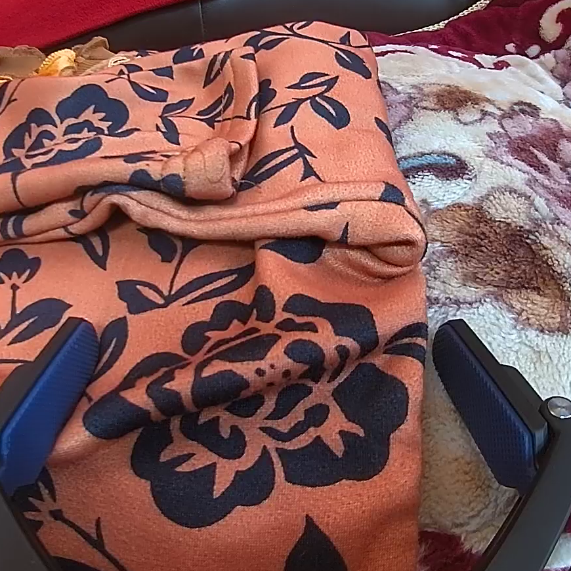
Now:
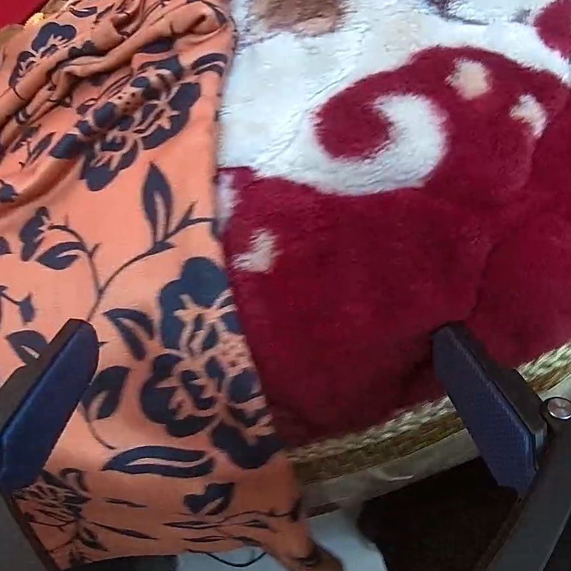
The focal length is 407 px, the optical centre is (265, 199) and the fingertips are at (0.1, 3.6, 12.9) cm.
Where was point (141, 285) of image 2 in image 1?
out of view
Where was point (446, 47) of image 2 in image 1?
out of view
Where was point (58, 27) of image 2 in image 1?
[103, 97]
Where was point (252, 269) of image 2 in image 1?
out of view
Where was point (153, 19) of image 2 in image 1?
[304, 192]
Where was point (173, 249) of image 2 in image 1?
out of view
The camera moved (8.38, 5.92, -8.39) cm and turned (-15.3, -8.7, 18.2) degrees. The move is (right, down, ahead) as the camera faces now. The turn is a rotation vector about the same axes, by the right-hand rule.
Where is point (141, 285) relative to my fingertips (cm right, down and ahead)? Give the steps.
Match in image 1: out of view, so can't triangulate
Depth ≈ 14.4 cm
Right of the camera ≈ -4.6 cm
Down from the camera ≈ 3.2 cm
Offset = (right, down, depth) - fingertips = (-4.6, 3.2, 14.4) - (0.1, 3.6, 12.9) = (-4.7, -0.4, 1.5) cm
Between the fingers? no
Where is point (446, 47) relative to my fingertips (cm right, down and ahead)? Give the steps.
Match in image 1: out of view, so can't triangulate
Depth ≈ 14.8 cm
Right of the camera ≈ 7.5 cm
Down from the camera ≈ -6.3 cm
Offset = (right, down, depth) - fingertips = (7.5, -6.3, 14.8) - (0.1, 3.6, 12.9) = (7.4, -9.9, 1.9) cm
Between the fingers? no
